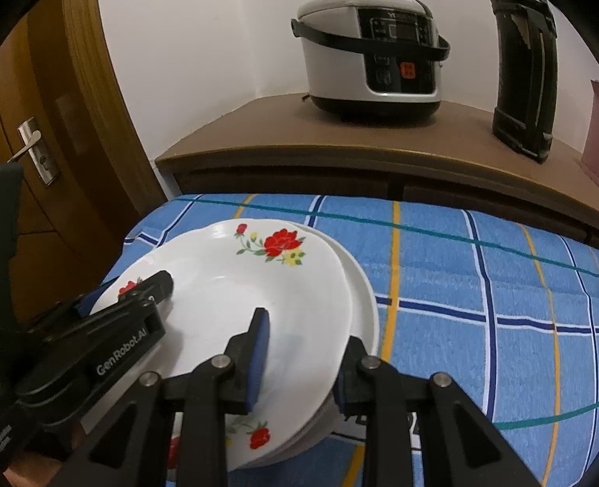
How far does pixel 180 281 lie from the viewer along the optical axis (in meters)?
0.166

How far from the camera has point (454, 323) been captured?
0.134 m

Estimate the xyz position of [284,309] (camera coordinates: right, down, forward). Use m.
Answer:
(-0.008, 0.037, 0.135)

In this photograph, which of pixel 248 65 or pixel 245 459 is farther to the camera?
pixel 248 65

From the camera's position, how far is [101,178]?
29.4 centimetres

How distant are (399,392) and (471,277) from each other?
0.145 m

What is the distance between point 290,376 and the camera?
93 millimetres

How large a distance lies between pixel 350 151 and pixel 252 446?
0.262m

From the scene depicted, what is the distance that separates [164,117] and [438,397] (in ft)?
1.573

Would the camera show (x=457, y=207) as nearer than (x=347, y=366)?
No

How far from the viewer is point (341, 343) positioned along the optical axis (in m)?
0.089

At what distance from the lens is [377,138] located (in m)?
0.253

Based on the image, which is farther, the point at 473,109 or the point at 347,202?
the point at 473,109

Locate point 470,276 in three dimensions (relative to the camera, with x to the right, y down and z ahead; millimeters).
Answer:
(136, 24, 156)

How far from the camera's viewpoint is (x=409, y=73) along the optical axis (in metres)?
0.220

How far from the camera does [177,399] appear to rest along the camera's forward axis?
0.194ft

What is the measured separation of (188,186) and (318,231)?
278 millimetres

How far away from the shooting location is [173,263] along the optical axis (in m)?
0.170

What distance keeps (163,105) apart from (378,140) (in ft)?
1.172

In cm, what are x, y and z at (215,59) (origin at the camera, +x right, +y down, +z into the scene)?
(-18.3, -41.5, 40.1)

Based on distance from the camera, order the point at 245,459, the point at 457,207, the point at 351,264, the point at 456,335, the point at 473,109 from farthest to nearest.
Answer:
1. the point at 473,109
2. the point at 457,207
3. the point at 351,264
4. the point at 456,335
5. the point at 245,459

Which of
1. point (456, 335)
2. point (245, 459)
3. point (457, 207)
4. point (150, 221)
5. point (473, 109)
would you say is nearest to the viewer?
point (245, 459)

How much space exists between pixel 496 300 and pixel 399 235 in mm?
102
